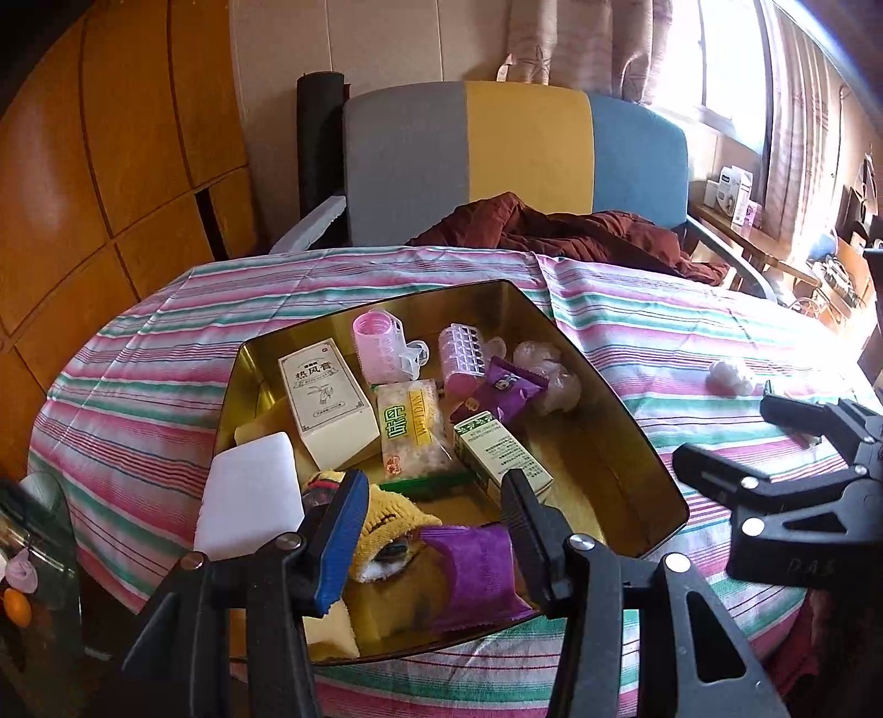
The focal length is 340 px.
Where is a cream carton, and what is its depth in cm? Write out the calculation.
Pixel: (326, 401)
Edge pixels: (294, 420), (360, 387)
Size in pixels = sqrt((360 - 294)^2 + (420 - 387)^2) = 74 px
Physical size ≈ 5.1 cm
Depth = focal length * physical size / size in pixels = 340 * 5.1 / 74 = 23.4 cm
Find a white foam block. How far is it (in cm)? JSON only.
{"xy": [251, 500], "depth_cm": 14.4}
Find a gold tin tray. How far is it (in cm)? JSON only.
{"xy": [652, 470], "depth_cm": 17.8}
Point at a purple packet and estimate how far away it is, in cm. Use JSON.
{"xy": [475, 575], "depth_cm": 14.8}
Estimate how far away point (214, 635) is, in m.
0.05
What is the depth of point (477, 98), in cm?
70.7
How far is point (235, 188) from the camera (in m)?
0.96
